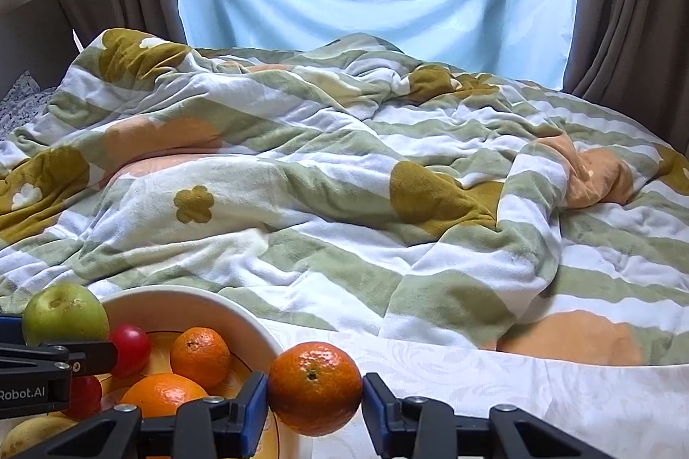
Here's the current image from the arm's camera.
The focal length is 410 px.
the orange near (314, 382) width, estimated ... 3.0 centimetres
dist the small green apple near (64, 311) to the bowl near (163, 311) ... 6.6 centimetres
